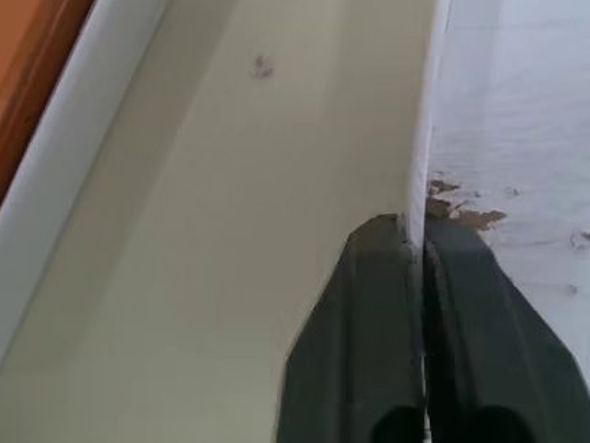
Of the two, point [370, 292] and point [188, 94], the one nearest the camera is point [370, 292].
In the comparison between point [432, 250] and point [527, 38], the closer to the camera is point [432, 250].
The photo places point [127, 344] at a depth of 11.8 cm.
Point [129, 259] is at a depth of 11.9 cm.
